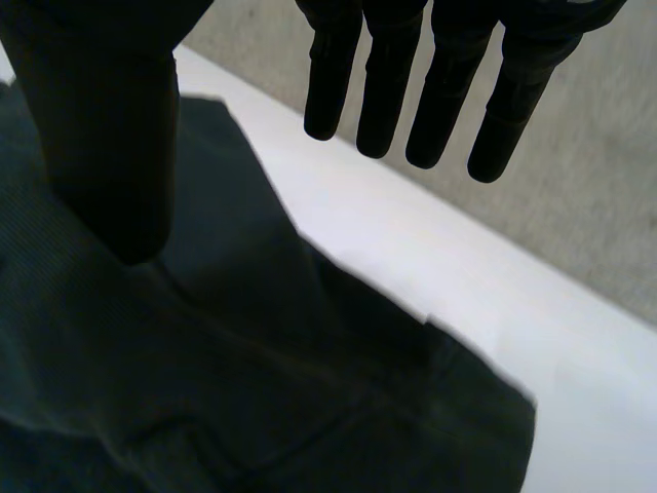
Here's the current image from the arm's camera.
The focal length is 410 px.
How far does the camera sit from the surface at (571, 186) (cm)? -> 46.8 cm
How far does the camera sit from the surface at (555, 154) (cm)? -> 46.7 cm
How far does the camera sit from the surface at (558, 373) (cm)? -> 30.8 cm
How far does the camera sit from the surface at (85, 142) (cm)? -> 7.0 cm
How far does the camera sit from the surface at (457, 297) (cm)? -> 35.1 cm
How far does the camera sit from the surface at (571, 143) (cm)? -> 45.5 cm
